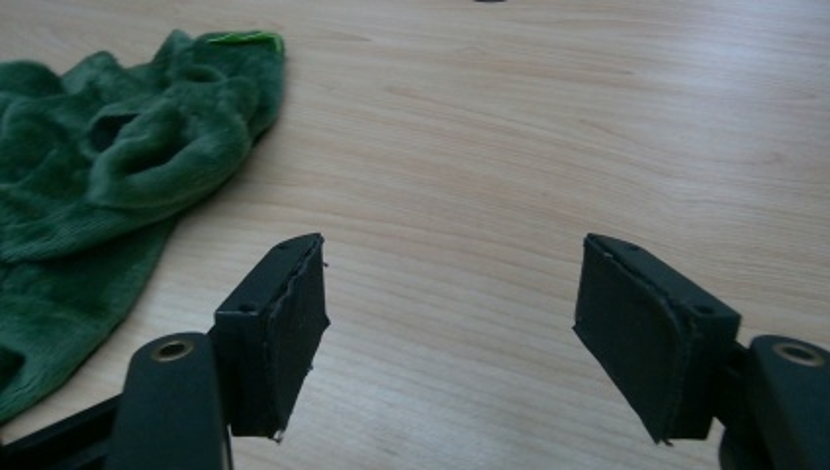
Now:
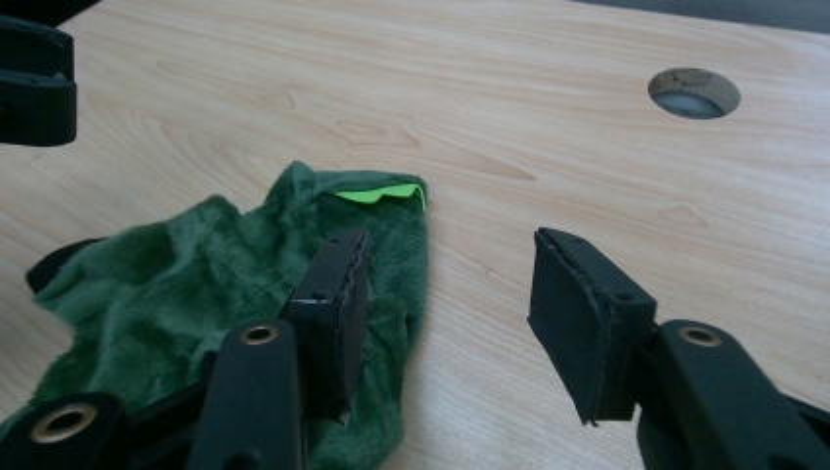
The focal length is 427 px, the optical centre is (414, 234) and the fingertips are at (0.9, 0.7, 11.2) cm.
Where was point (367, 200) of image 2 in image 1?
[232, 40]
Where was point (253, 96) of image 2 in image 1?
[141, 9]
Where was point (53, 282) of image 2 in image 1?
out of view
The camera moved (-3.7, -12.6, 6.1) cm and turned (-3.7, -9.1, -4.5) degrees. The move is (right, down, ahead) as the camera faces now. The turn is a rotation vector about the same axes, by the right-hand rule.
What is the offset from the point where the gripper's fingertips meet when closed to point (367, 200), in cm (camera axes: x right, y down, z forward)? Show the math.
In image 1: (232, 40)
Lens distortion: small
Without the rotation = (232, 40) rotated by (3.7, 9.1, 4.5) degrees = (319, 6)
Shift in y = 6 - 200 = -194 px
Pixels from centre = 6 - 234 = -228 px
Depth = (focal length * move down - pixels from centre * move ahead) / shift = (427 * (-12.6) - (-228) * 6.1) / (-194) = (-5380.2 - (-1390.8)) / (-194) = -3989.4 / (-194) = 20.6 cm
Right of the camera = (x - centre x) * depth / focal length = (367 - 414) * 20.6 / 427 = -2.3 cm
Down from the camera = (y - centre y) * depth / focal length = (200 - 234) * 20.6 / 427 = -1.6 cm
From the fingertips = (right, down, depth) - fingertips = (-2.3, -1.6, 20.6) - (0.9, 0.7, 11.2) = (-3.2, -2.3, 9.4) cm
Between the fingers? no
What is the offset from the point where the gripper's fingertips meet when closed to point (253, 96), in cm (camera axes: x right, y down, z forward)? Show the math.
In image 1: (141, 9)
Lens distortion: small
Without the rotation = (141, 9) rotated by (3.7, 9.1, 4.5) degrees = (239, -25)
Shift in y = -25 - 96 = -121 px
Pixels from centre = -25 - 234 = -259 px
Depth = (focal length * move down - pixels from centre * move ahead) / shift = (427 * (-12.6) - (-259) * 6.1) / (-121) = (-5380.2 - (-1579.9)) / (-121) = -3800.3 / (-121) = 31.4 cm
Right of the camera = (x - centre x) * depth / focal length = (253 - 414) * 31.4 / 427 = -11.8 cm
Down from the camera = (y - centre y) * depth / focal length = (96 - 234) * 31.4 / 427 = -10.1 cm
From the fingertips = (right, down, depth) - fingertips = (-11.8, -10.1, 31.4) - (0.9, 0.7, 11.2) = (-12.7, -10.8, 20.2) cm
Between the fingers? no
